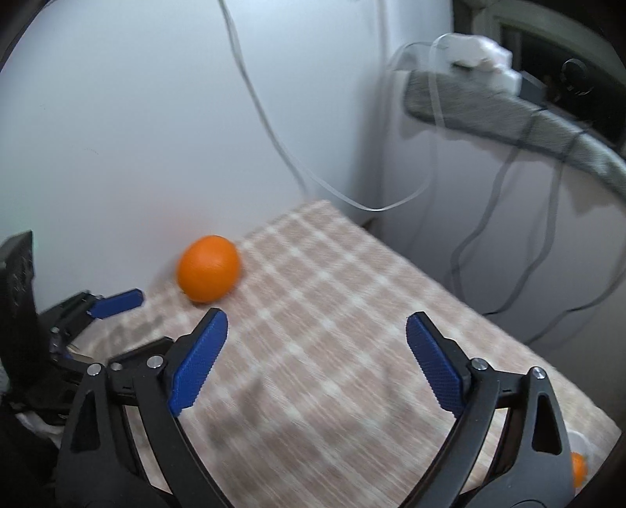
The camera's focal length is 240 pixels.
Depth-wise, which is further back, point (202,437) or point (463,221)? Point (463,221).
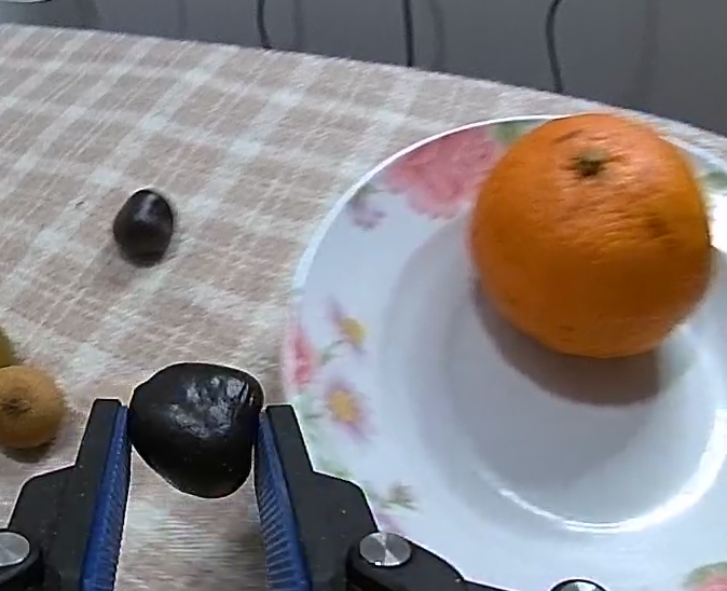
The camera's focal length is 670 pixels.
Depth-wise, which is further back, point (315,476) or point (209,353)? Point (209,353).
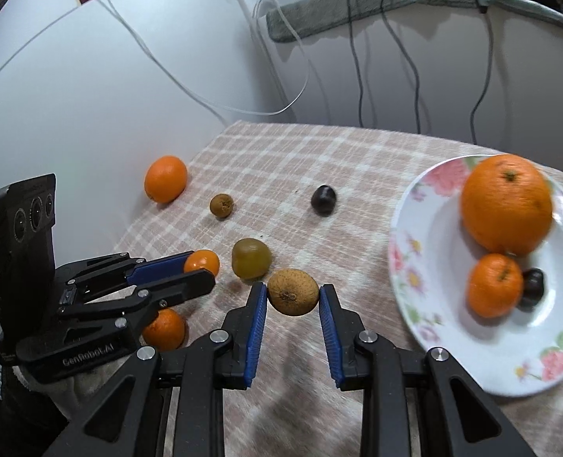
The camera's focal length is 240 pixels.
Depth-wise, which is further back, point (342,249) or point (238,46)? Point (238,46).
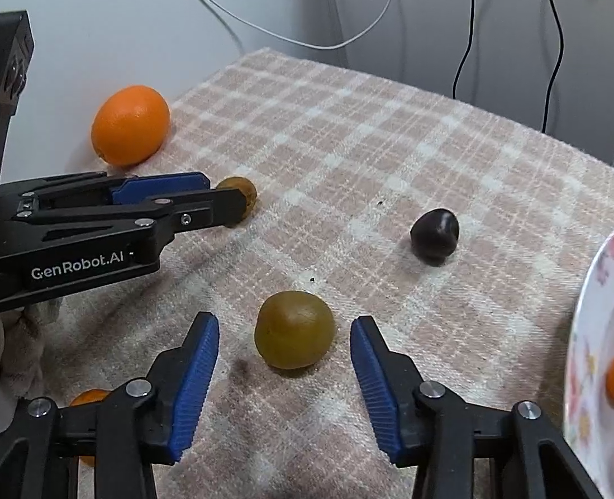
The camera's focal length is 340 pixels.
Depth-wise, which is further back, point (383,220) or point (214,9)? Point (214,9).
